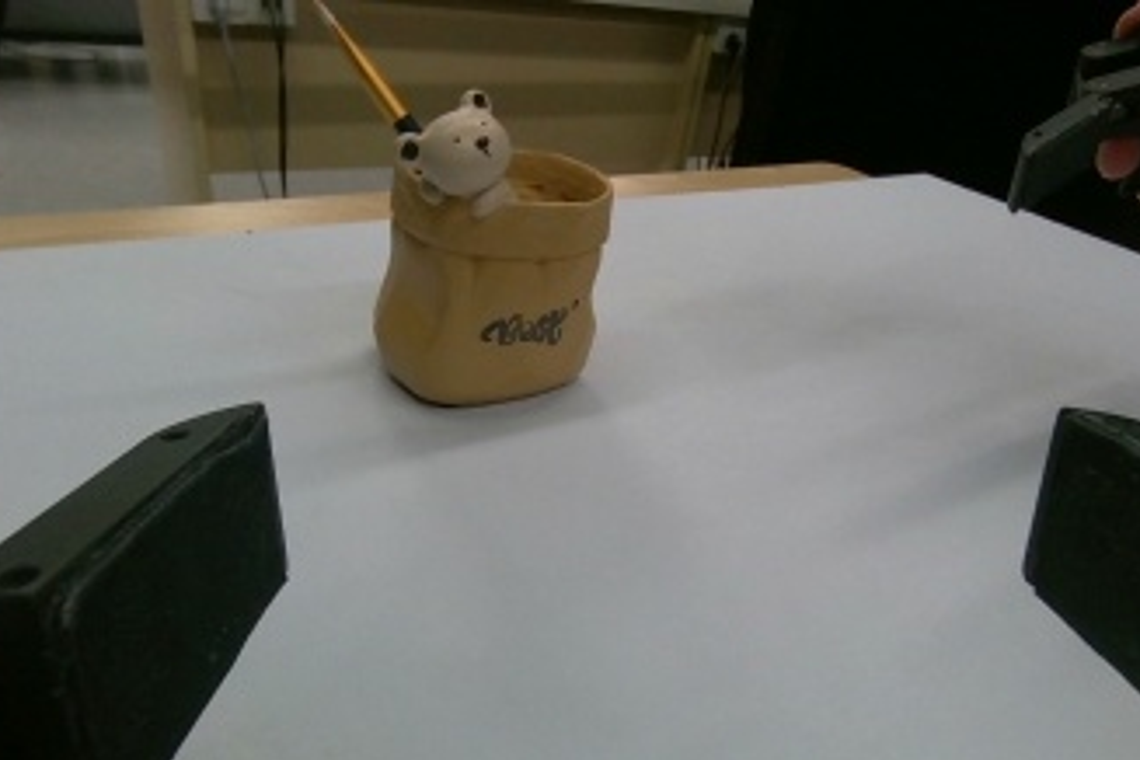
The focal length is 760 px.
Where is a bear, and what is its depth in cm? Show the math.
Pixel: (454, 155)
Edges: (438, 119), (494, 208)
Span in the image = √((494 − 438)² + (208 − 119)²) = 105 px
Physical span ≈ 3.0 cm
Distance from the camera = focal length × physical span / span in the image = 760 × 3.0 / 105 = 21.7 cm
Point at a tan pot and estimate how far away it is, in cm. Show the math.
Pixel: (486, 312)
Edges: (392, 264), (592, 292)
Span in the image = √((592 − 392)² + (292 − 264)²) = 202 px
Physical span ≈ 7.2 cm
Distance from the camera = focal length × physical span / span in the image = 760 × 7.2 / 202 = 27.1 cm
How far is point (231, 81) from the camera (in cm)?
140.3
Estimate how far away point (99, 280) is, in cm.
32.4
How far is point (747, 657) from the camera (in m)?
0.20
